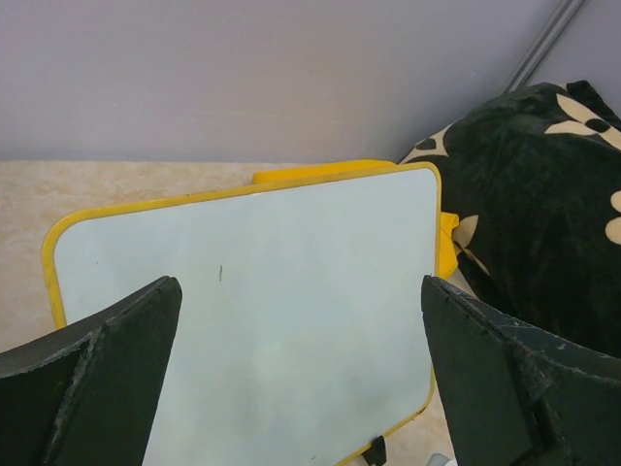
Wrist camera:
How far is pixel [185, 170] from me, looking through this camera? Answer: 66.9 cm
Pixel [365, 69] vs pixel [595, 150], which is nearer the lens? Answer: pixel [595, 150]
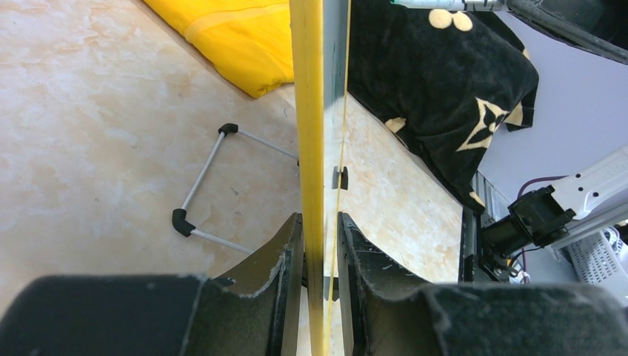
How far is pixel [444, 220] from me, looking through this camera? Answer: 57.4 cm
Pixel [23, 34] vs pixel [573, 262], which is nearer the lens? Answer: pixel [23, 34]
